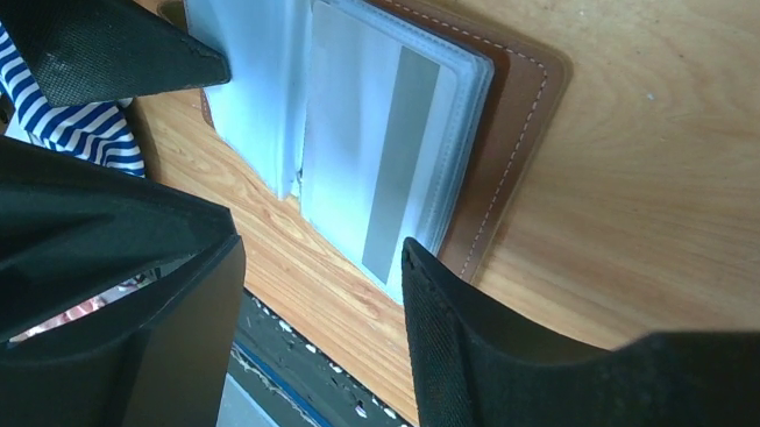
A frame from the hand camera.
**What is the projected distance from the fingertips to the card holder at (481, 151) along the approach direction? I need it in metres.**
0.013 m

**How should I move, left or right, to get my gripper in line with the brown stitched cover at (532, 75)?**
right

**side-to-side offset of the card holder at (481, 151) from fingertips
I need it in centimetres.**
right: 4.5 cm

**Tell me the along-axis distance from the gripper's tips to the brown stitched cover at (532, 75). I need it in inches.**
0.5 in

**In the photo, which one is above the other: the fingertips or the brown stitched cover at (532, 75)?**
the brown stitched cover at (532, 75)

